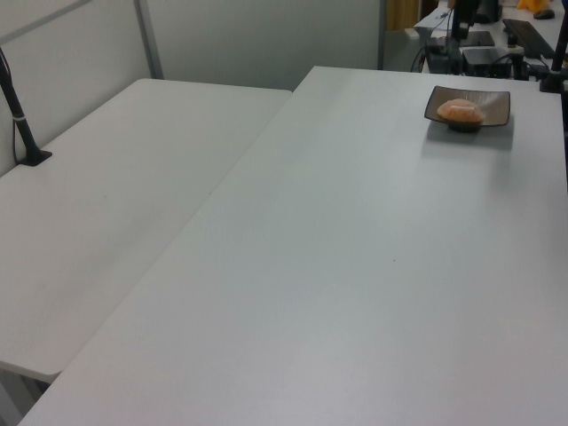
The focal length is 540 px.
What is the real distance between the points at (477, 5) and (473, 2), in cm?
3.5
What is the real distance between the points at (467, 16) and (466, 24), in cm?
3.2
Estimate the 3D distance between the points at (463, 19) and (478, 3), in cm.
4.6
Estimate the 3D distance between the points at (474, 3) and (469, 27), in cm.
5.8
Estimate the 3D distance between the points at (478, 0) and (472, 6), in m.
0.041
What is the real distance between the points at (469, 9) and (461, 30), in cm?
4.4
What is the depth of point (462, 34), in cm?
115.9
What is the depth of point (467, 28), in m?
1.149
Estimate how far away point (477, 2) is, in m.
1.133
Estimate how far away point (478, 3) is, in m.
1.132
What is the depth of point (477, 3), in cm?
113.3
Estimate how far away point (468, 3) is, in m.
1.108
